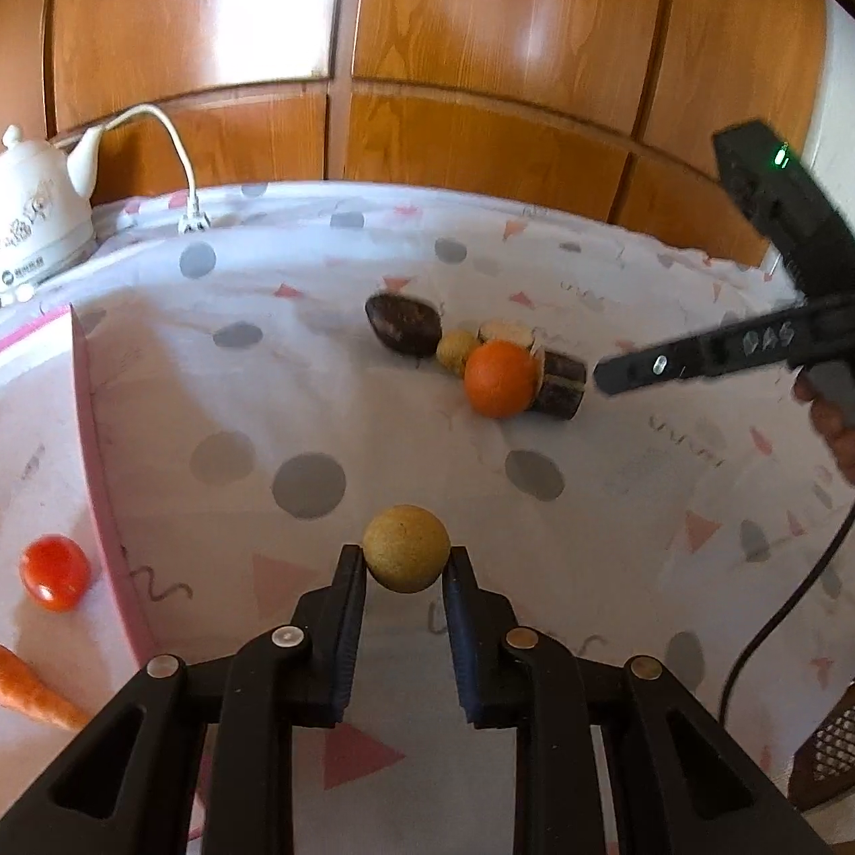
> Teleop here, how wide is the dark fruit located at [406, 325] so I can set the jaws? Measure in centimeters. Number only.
4.4
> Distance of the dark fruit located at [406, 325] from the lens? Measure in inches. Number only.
8.9
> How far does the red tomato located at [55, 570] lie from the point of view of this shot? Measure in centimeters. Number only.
10.2
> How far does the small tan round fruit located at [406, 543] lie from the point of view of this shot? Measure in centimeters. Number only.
10.3
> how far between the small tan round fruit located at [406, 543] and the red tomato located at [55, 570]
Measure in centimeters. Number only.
12.3
